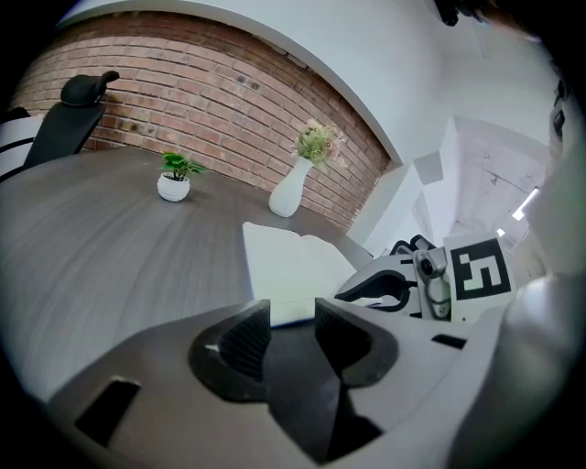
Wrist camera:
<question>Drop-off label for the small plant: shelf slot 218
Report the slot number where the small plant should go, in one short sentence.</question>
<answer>The small plant should go in shelf slot 218.</answer>
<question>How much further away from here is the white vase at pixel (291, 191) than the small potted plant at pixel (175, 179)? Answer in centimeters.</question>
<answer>23.8 centimeters</answer>
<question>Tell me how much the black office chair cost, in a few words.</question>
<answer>Can't tell from the photo.</answer>
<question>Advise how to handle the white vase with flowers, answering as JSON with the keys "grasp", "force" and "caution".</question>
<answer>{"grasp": "around the body of the vase", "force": "gentle but firm", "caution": "keep it upright and avoid crushing the flowers"}</answer>
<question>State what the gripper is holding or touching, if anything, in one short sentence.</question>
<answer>The gripper's jaws are at the near edge of the open book, but it isn't clear whether they are gripping it.</answer>
